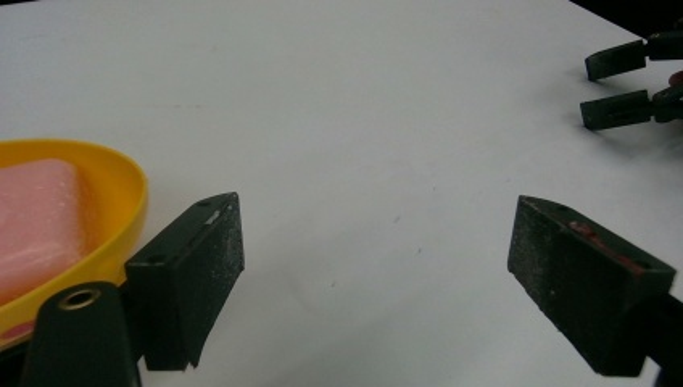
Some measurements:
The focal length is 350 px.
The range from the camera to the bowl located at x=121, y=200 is 146 millimetres.
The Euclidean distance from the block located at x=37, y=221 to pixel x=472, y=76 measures 303 millimetres.
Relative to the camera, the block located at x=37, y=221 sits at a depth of 118 millimetres.
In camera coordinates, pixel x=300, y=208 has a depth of 198 millimetres.
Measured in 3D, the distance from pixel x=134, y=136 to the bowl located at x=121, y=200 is 88 millimetres.
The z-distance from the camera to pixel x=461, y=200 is 216 millimetres.
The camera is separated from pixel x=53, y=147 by 138 millimetres.
